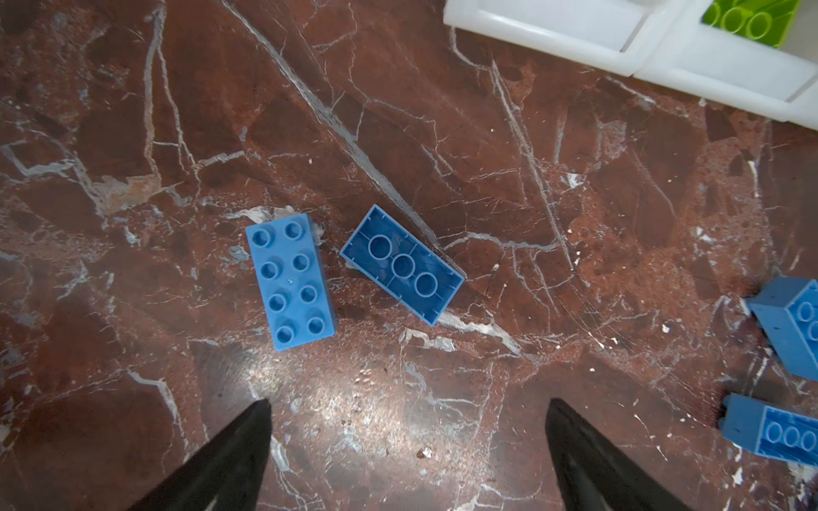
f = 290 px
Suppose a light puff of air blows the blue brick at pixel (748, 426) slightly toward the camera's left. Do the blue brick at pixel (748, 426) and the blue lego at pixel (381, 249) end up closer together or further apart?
closer together
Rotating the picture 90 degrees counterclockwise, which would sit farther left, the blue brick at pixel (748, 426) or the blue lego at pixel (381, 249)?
the blue lego
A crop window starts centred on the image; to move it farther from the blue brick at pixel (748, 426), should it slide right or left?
left
